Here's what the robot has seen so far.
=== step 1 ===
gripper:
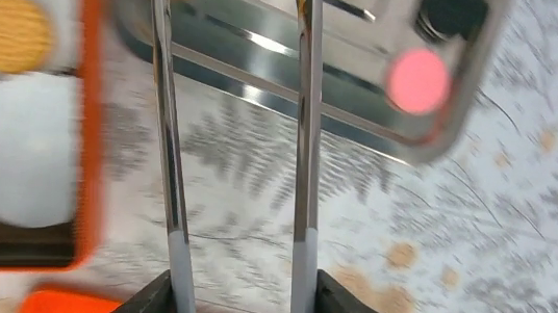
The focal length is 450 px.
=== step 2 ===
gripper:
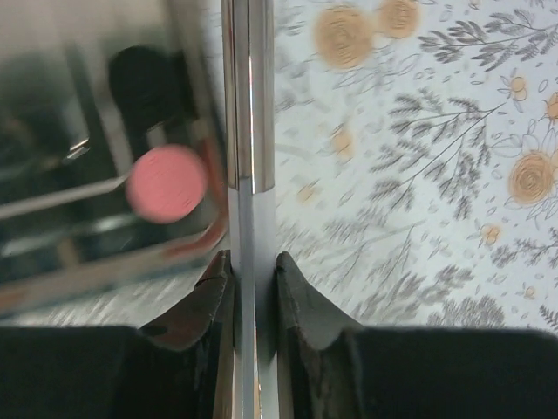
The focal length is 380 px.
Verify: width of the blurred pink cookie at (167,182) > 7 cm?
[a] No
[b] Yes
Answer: a
